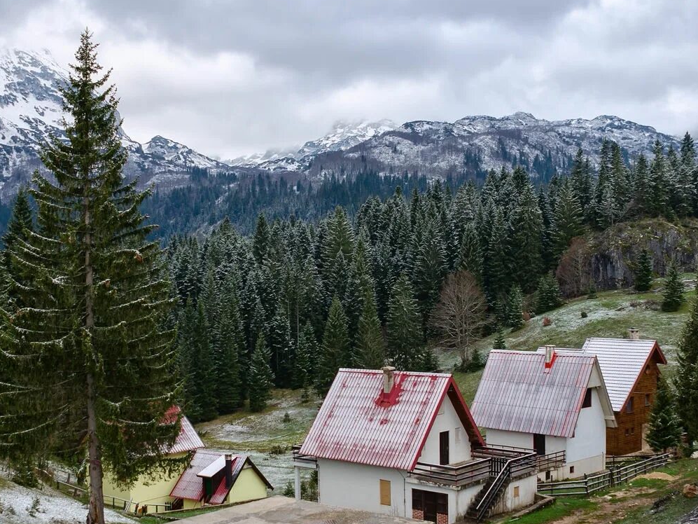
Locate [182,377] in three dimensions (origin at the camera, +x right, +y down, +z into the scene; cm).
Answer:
(-719, 497, 2943)

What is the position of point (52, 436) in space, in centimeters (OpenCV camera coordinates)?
(-1105, 650, 2512)

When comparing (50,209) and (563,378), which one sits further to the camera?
(563,378)

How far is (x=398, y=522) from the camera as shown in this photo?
91.8ft

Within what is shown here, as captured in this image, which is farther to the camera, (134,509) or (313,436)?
(134,509)

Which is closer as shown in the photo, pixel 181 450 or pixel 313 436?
pixel 313 436

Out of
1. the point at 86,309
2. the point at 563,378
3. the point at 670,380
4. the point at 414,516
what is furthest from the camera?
the point at 670,380

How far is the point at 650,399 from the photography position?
171 ft

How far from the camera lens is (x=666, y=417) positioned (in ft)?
151

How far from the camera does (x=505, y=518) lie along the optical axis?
32152 mm

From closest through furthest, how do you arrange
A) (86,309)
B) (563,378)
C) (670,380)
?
(86,309), (563,378), (670,380)

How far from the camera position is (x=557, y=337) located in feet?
260

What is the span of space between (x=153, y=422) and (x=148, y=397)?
3.22 feet

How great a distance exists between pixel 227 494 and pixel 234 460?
2642 millimetres

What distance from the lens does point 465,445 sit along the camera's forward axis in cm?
3624

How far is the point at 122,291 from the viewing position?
25966 mm

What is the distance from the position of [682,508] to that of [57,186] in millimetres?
26460

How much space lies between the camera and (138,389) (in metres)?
26.2

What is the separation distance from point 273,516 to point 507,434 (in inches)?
726

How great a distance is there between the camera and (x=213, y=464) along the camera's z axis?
1754 inches

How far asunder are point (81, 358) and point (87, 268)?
3344 millimetres

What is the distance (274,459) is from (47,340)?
39822 millimetres

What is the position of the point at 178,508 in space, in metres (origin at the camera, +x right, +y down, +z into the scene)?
(-11.31, 16.39, 44.90)
